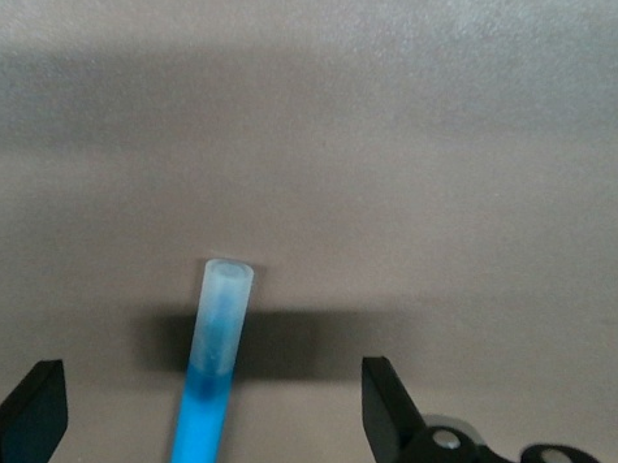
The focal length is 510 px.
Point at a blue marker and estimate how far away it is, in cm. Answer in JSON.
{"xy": [210, 390], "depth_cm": 15.8}
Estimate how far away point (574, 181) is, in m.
0.15
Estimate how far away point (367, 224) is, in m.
0.15
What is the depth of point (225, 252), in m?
0.16
